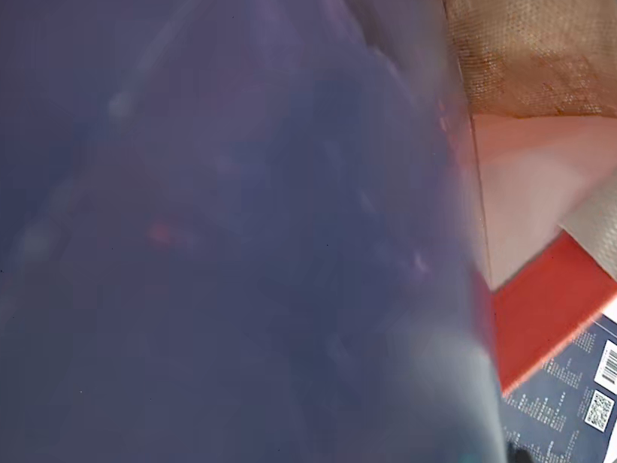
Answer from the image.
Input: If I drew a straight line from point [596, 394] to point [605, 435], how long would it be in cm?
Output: They're about 3.5 cm apart.
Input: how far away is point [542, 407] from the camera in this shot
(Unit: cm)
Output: I'd say 38.0 cm.
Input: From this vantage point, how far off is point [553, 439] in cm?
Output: 38.0 cm, roughly.
